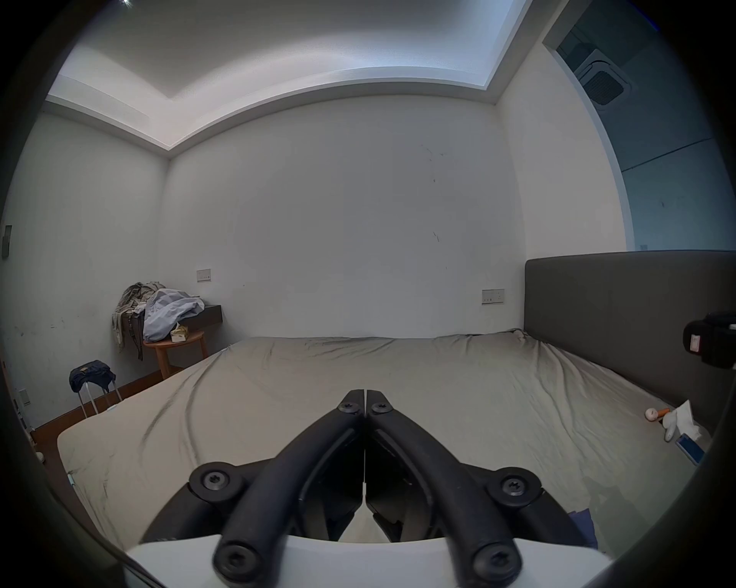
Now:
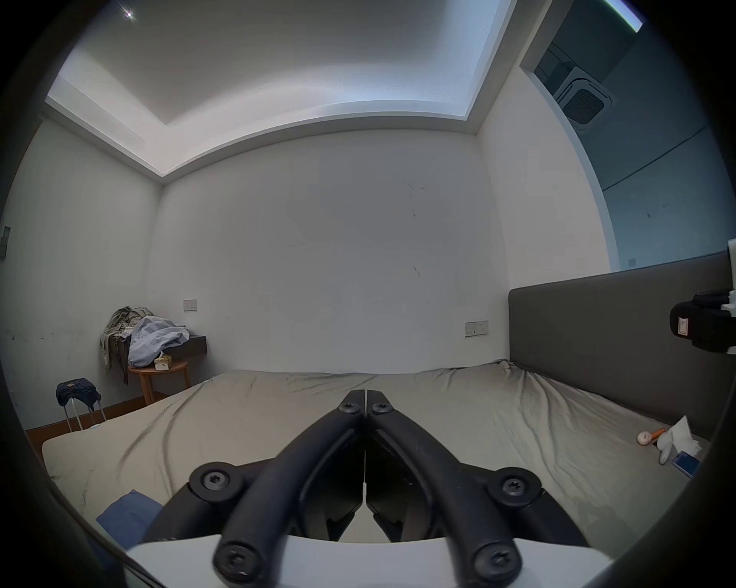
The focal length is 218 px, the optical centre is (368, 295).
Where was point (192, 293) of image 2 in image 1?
[206, 263]
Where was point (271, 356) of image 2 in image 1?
[289, 322]
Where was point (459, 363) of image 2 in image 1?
[475, 329]
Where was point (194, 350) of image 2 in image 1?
[209, 320]
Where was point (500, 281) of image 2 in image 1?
[517, 252]
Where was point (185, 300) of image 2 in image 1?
[198, 270]
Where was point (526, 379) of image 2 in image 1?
[540, 348]
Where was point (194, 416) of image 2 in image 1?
[215, 385]
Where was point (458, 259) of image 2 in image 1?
[477, 226]
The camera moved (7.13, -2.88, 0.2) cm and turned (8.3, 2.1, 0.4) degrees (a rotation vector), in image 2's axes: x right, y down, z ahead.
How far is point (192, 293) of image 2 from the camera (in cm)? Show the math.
Same point in image 1: (206, 263)
Lens distortion: too large to triangulate
Depth by eye: about 141.6 cm
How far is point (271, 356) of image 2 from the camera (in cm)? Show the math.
Same point in image 1: (289, 322)
Lens distortion: too large to triangulate
Depth by eye: about 136.6 cm
